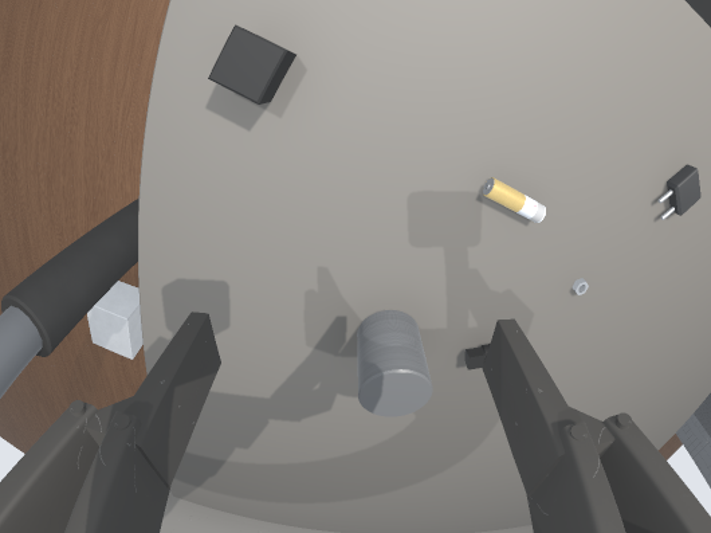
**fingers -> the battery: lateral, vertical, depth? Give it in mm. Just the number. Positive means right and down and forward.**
+110, -8, +131

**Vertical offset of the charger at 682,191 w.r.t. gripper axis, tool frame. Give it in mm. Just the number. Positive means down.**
-24

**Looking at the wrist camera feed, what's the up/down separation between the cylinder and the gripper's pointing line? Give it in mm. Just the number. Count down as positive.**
+88

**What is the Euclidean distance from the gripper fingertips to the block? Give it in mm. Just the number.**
153

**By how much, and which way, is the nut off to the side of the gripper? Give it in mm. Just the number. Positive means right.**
+205

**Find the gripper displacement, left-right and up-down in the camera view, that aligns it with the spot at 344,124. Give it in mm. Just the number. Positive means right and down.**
-8, -55

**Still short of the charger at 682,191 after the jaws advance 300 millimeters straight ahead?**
Nope.

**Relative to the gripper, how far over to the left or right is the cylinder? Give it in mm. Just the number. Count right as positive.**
+25

